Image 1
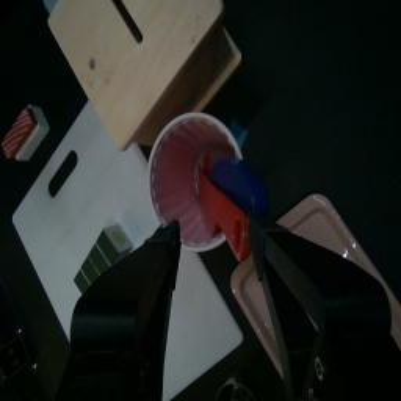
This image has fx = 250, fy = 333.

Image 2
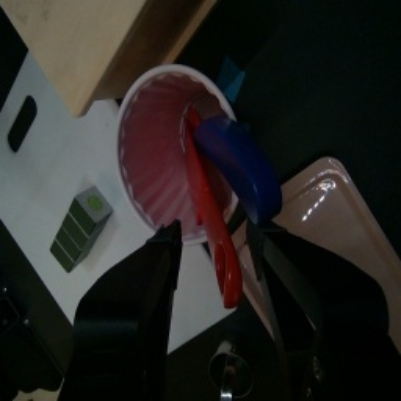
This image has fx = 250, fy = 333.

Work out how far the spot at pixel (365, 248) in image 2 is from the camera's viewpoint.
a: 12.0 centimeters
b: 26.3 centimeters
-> b
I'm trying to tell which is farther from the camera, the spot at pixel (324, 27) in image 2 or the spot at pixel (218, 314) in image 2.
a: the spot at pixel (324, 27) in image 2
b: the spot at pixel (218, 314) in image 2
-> b
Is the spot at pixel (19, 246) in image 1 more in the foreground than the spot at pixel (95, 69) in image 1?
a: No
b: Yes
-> a
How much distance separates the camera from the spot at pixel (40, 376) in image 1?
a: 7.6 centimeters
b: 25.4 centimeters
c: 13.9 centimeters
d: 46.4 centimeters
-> d
